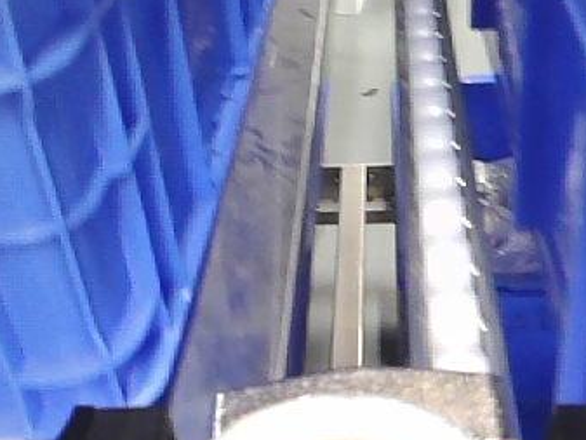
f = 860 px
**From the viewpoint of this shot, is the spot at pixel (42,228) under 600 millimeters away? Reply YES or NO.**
YES.

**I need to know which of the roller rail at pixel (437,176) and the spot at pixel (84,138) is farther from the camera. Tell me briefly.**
It would be the roller rail at pixel (437,176).

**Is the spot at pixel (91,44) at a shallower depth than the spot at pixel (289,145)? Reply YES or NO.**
YES.

